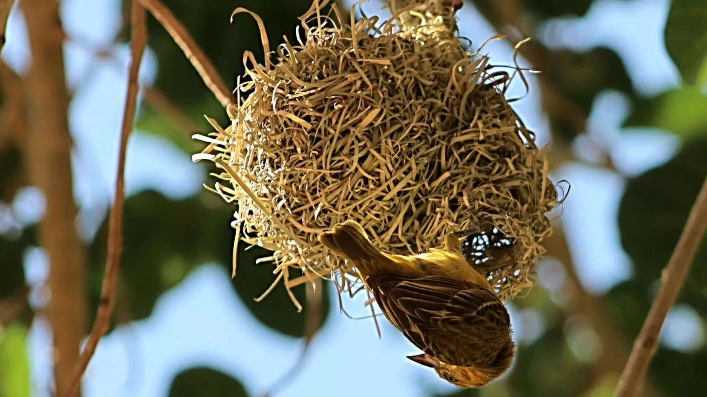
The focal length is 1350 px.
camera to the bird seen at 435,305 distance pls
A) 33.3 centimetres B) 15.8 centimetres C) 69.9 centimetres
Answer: C
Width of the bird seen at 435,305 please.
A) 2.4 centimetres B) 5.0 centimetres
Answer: B
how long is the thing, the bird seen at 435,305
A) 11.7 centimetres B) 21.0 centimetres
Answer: A
